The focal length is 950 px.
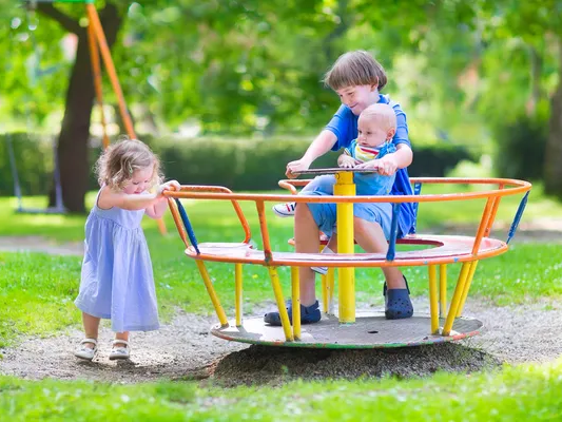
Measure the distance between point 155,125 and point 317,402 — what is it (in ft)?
98.3

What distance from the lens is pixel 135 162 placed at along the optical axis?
5268 mm

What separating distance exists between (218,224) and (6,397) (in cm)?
1225

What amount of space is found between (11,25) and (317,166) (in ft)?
37.6

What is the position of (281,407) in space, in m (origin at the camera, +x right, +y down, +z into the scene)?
(0.00, 0.79, 3.83)

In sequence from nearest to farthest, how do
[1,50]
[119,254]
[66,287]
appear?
[119,254], [66,287], [1,50]

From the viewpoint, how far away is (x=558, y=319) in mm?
6300

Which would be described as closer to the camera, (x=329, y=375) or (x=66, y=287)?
(x=329, y=375)

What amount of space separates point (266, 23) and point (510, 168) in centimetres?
919

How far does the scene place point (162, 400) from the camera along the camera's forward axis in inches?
156

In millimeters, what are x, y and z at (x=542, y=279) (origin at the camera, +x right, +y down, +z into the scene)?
(2101, 547, 7611)

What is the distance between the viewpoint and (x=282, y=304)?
4.71 meters

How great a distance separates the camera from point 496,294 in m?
7.28

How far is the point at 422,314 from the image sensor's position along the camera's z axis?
225 inches

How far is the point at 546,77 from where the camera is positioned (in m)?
24.9

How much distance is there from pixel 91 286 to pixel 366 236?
1624 millimetres

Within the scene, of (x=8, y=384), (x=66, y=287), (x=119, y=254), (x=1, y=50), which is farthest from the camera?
(x=1, y=50)

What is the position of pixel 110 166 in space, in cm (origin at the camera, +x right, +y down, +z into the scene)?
(-96, -25, 534)

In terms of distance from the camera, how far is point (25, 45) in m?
18.2

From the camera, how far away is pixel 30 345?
18.7ft

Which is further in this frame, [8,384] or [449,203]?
[449,203]

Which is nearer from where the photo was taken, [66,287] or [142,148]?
[142,148]

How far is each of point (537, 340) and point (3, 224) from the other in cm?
1159
